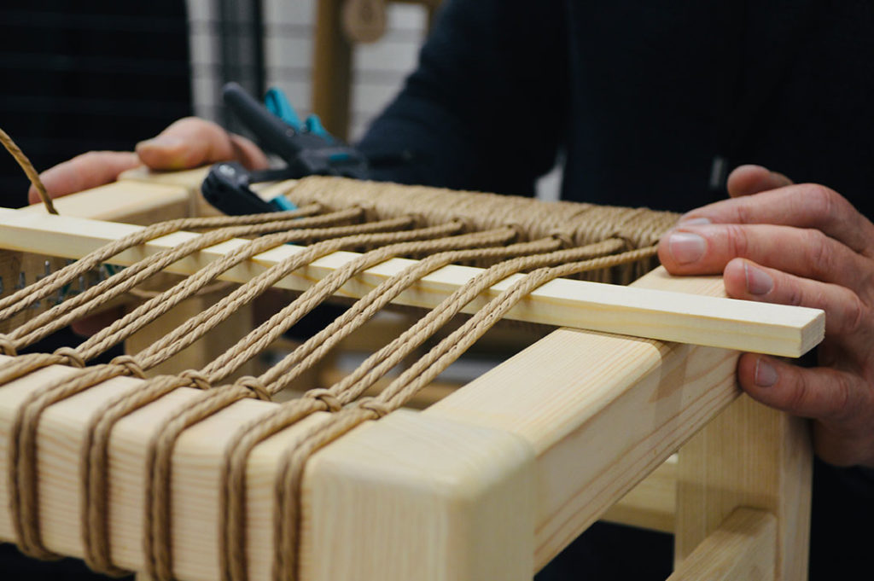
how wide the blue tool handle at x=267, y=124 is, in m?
0.017 m
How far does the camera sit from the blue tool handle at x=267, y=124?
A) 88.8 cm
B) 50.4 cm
A
